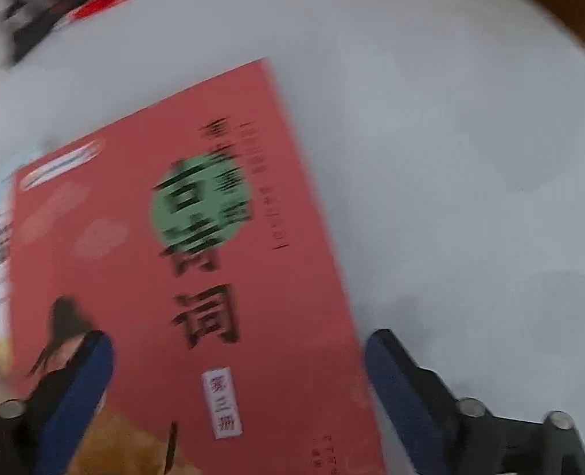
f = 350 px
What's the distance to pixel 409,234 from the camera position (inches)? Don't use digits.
five inches
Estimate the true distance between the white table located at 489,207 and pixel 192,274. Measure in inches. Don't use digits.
five inches
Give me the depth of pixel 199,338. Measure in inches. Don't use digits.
five inches
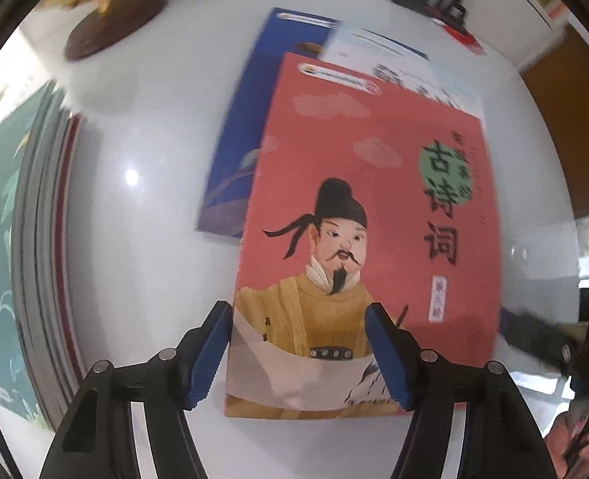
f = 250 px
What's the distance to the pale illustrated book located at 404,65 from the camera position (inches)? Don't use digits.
seven inches
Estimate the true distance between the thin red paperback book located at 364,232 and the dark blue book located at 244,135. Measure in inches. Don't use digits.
four inches
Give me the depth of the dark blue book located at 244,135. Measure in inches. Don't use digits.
five inches
